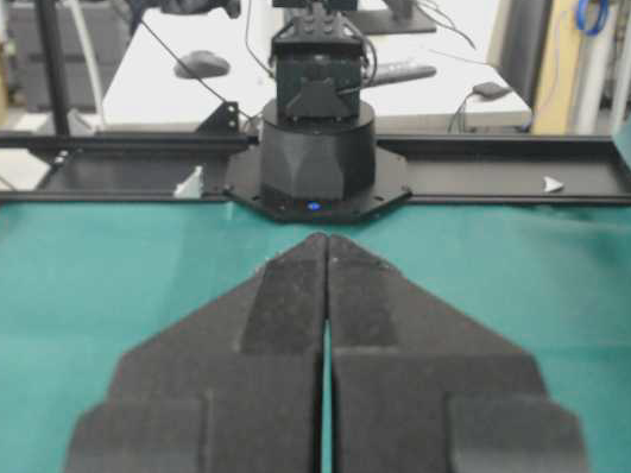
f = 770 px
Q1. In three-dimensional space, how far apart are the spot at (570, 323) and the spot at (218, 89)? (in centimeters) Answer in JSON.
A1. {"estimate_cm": 68.3}

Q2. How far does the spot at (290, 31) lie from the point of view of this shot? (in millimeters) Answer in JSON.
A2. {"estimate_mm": 732}

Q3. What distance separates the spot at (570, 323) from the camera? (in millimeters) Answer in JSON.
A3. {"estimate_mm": 638}

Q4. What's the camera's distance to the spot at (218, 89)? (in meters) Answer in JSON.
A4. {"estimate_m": 1.144}

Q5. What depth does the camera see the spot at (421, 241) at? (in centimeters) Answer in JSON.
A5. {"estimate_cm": 75.1}

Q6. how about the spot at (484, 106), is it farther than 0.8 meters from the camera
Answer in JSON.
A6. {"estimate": true}

